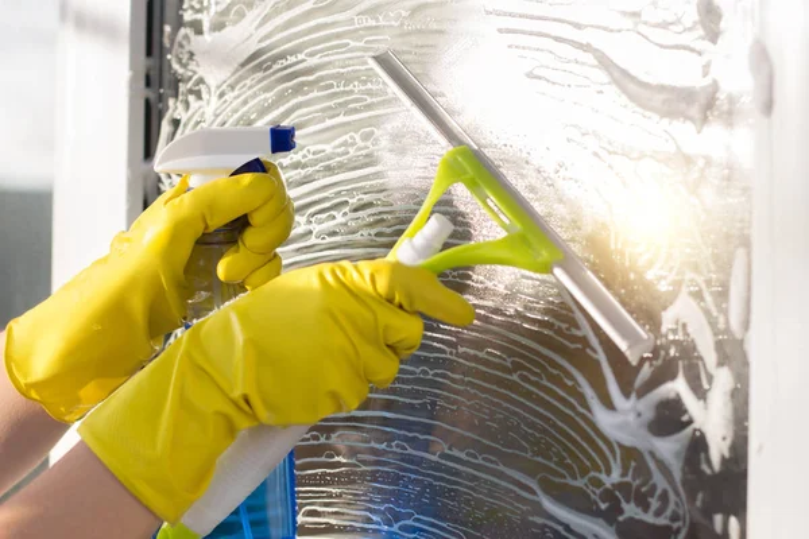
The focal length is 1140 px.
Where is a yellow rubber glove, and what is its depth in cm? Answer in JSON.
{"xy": [264, 371], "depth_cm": 76.5}
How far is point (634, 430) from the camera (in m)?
0.843
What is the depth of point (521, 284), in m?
0.893
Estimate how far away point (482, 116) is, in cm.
91.3
